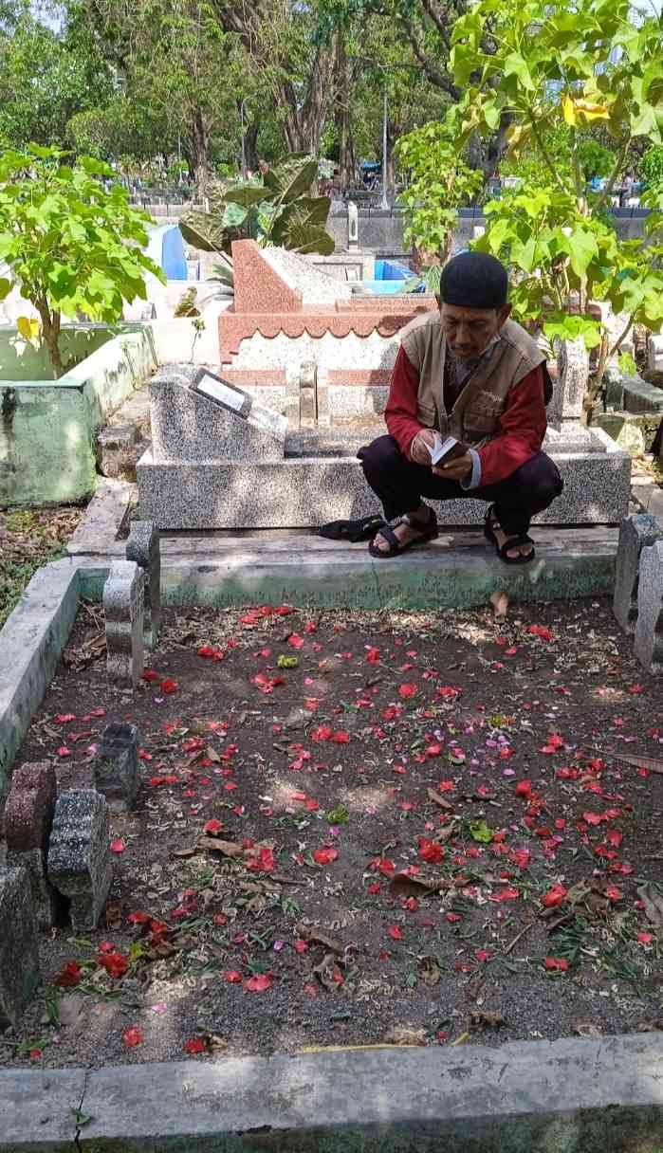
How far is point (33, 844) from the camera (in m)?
2.16
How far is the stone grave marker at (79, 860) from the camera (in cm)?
220.1
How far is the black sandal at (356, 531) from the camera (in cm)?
432.0
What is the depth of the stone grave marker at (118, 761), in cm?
268.4
